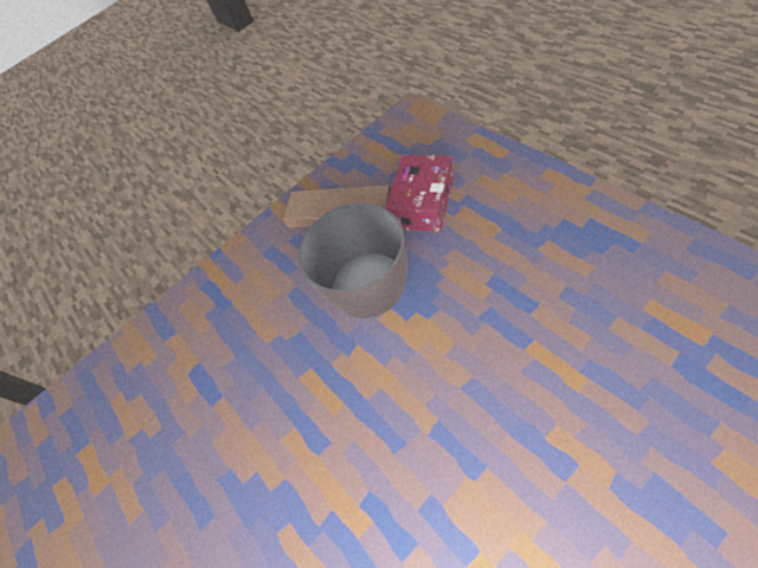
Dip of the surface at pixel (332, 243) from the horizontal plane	81°
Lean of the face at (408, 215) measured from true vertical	1°
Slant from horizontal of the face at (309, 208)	0°
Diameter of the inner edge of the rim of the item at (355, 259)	13.0 centimetres
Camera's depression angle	56°
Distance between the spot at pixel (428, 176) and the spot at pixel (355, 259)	16.1 centimetres
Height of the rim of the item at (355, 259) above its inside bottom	9.3 centimetres
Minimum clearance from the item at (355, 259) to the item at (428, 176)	3.8 centimetres
